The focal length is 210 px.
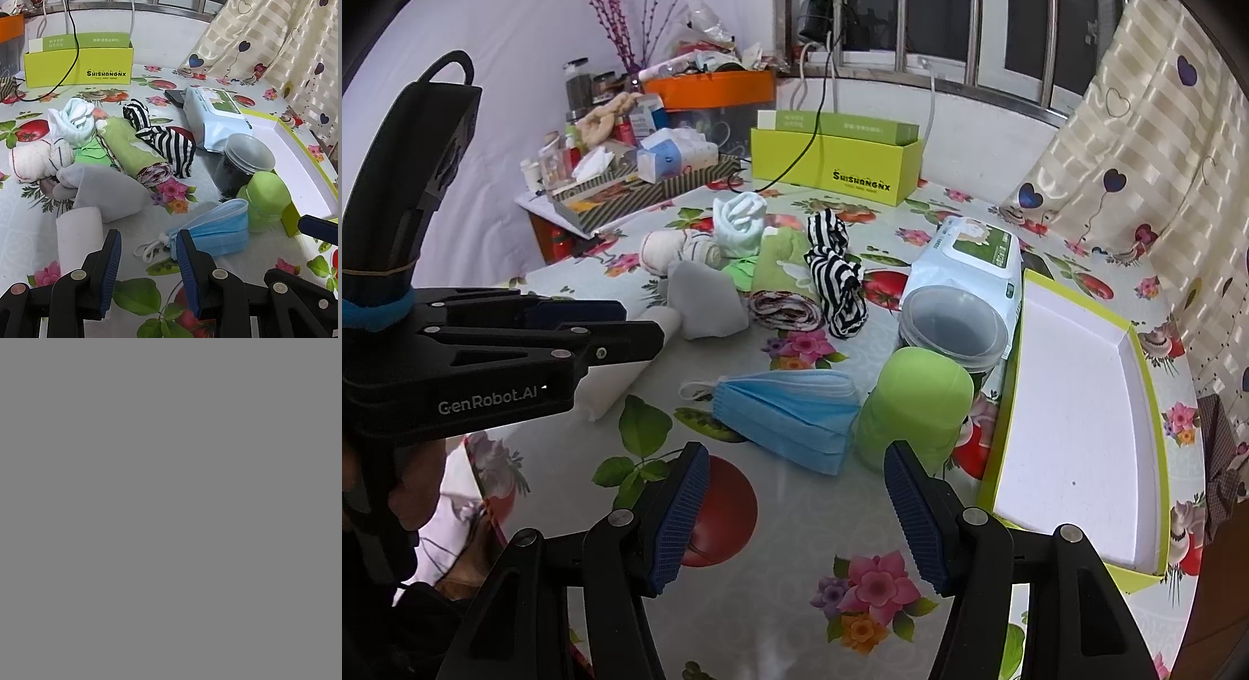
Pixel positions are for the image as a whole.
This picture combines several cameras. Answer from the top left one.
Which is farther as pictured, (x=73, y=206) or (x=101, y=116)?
(x=101, y=116)

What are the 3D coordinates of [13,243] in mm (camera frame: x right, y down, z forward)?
(-155, 73, 151)

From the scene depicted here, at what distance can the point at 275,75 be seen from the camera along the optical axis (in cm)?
62.7

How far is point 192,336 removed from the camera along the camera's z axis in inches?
5.14

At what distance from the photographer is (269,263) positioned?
0.198 m

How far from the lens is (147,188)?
24.2cm

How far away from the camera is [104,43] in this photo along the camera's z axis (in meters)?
0.383

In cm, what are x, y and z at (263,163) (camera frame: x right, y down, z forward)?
(11.5, -0.9, 23.0)

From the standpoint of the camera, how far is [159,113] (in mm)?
381

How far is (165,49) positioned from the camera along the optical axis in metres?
0.578

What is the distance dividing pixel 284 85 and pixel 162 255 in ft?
2.531

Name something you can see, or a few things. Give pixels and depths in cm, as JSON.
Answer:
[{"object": "blue face mask", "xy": [215, 230], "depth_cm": 18.3}, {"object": "green bottle", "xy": [265, 200], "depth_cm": 18.5}, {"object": "white roll", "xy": [80, 236], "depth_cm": 16.0}, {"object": "striped black-and-white cloth", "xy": [168, 140], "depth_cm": 23.7}, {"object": "green rolled towel", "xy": [131, 147], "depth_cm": 23.3}, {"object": "grey cloth", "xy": [108, 190], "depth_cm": 18.0}]

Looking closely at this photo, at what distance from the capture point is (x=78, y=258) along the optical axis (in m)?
0.149

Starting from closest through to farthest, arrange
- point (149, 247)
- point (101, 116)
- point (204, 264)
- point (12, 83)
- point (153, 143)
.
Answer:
1. point (204, 264)
2. point (149, 247)
3. point (153, 143)
4. point (101, 116)
5. point (12, 83)

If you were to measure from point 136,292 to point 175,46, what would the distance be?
2.150 ft

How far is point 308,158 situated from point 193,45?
1.558 ft

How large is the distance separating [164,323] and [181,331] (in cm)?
1.7

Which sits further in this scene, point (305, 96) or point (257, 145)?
point (305, 96)
